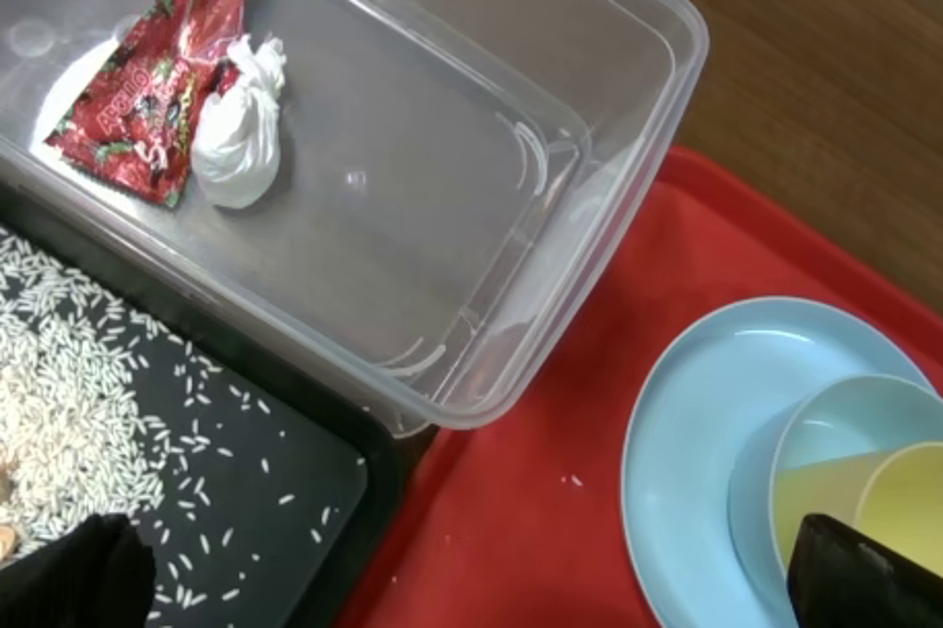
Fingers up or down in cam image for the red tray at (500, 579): Down.
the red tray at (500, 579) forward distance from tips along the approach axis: 133 millimeters.
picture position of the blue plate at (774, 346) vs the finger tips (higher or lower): Higher.
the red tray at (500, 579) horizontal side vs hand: Right.
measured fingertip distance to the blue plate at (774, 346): 283 millimeters.
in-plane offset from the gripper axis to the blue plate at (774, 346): 151 millimeters right / 89 millimeters down.
